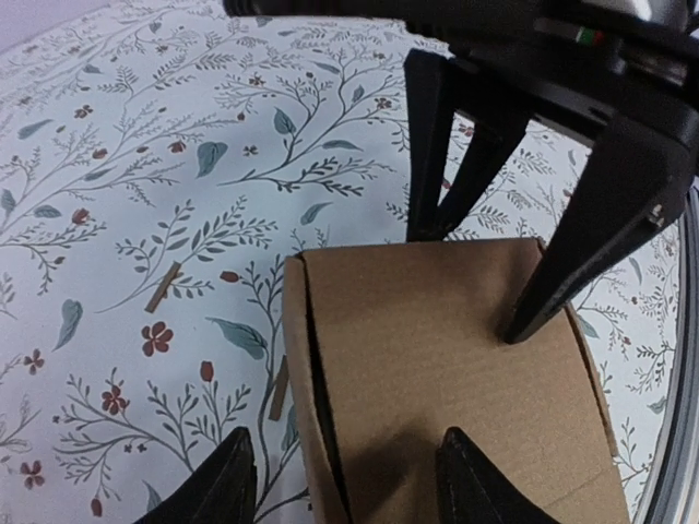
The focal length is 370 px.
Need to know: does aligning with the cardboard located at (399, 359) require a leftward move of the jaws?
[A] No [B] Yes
A
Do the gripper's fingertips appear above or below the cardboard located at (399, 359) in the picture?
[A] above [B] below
B
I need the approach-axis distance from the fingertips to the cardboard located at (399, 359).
0.023 meters
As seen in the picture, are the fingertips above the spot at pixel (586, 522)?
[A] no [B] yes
B
